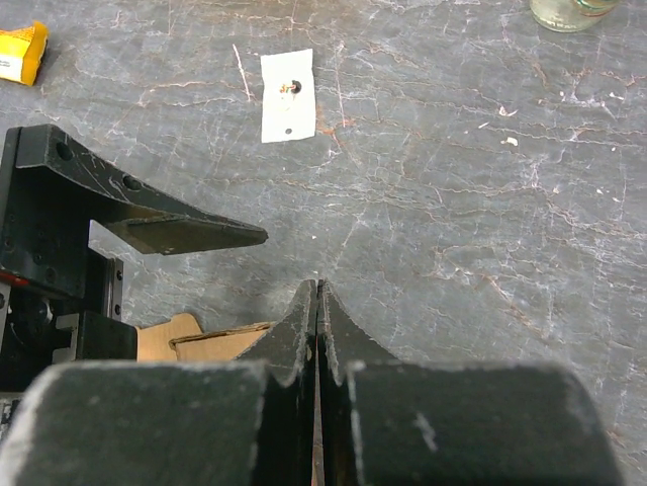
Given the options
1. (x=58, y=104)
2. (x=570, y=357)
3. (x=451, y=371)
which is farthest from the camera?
(x=58, y=104)

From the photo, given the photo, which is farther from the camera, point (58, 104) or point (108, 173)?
point (58, 104)

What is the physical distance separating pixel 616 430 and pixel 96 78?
49.6 centimetres

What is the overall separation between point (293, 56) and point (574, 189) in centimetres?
23.5

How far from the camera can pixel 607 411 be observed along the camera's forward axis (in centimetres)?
21.9

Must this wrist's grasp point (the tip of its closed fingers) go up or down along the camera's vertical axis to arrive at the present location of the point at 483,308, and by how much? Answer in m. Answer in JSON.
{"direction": "down", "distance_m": 0.023}

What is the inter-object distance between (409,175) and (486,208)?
0.188 feet

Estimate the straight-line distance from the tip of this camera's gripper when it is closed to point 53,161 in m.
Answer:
0.113

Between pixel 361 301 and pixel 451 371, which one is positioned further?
pixel 361 301

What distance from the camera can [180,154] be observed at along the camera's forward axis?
13.17 inches

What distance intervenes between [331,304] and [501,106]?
0.243 meters

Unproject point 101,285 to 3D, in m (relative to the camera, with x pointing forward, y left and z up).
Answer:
(0.214, 0.120, -0.023)

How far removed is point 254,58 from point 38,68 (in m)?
0.242

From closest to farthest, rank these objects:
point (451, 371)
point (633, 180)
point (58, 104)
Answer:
point (451, 371) < point (633, 180) < point (58, 104)

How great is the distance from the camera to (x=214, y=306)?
0.286m

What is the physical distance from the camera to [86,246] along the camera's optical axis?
185 mm

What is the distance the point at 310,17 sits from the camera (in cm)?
35.1

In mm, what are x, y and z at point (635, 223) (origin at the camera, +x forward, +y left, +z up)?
(245, -197, 13)

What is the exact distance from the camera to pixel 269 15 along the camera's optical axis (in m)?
0.362

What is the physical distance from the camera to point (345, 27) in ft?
1.113

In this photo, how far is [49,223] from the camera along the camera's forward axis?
16.3cm

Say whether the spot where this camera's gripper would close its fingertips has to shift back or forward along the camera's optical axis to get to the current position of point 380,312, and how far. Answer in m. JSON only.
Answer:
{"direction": "forward", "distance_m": 0.112}

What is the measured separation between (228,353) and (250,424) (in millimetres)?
248

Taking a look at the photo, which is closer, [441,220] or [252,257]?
[441,220]

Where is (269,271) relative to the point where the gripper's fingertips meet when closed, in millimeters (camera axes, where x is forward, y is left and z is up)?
(137, 35, -2)

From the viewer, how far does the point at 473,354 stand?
0.793 ft

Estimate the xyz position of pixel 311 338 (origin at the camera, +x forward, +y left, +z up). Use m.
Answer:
(0.094, 0.002, -0.023)
